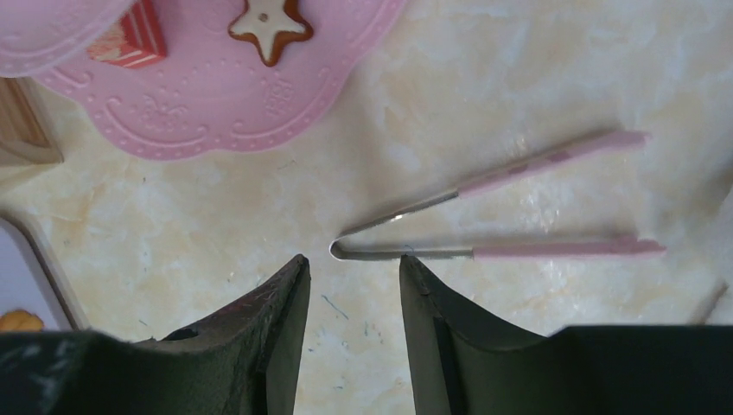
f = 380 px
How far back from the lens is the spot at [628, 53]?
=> 7.8 inches.
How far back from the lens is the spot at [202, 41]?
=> 9.0 inches.
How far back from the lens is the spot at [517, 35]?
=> 8.0 inches.
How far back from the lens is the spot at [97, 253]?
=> 10.9 inches.
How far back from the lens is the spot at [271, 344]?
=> 3.3 inches.
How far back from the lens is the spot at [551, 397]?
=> 1.6 inches.
